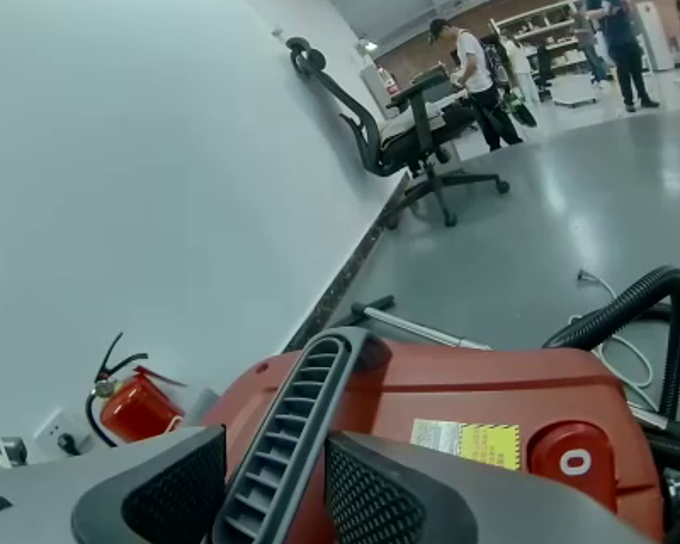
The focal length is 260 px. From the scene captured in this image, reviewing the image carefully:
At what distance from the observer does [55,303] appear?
0.315 metres

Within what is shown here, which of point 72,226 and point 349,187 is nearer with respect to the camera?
point 72,226

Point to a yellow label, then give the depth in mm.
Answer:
(470, 444), 100 mm

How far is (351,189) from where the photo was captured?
1.389 m

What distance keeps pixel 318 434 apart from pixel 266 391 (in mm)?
70

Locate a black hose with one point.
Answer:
(677,361)

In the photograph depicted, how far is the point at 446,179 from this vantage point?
1429mm

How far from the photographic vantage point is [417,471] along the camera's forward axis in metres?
0.064

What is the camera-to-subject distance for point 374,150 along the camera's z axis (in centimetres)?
122.1

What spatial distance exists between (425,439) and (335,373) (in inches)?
2.54

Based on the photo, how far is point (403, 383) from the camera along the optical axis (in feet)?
0.441

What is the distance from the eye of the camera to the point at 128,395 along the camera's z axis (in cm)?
32.6

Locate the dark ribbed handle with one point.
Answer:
(294, 425)

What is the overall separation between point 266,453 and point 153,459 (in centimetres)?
4.7

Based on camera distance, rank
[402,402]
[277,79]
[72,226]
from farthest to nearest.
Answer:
1. [277,79]
2. [72,226]
3. [402,402]

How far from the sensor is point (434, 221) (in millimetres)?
1383

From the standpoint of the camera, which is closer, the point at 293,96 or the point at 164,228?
the point at 164,228

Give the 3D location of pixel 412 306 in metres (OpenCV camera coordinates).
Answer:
(0.247, 0.114, 0.884)

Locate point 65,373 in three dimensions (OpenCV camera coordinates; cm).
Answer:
(-54.1, 19.6, 30.2)

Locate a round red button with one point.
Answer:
(572, 461)

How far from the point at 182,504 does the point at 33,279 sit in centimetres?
59.9
